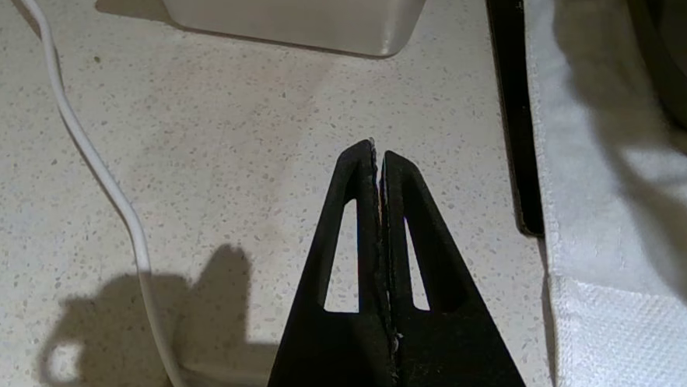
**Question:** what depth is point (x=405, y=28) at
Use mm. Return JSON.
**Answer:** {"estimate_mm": 381}

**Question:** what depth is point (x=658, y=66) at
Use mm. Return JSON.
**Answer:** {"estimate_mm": 381}

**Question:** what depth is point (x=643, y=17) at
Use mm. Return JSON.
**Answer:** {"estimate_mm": 402}

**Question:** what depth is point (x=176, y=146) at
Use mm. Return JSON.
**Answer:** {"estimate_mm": 346}

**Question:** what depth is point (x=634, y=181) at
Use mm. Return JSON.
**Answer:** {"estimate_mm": 358}

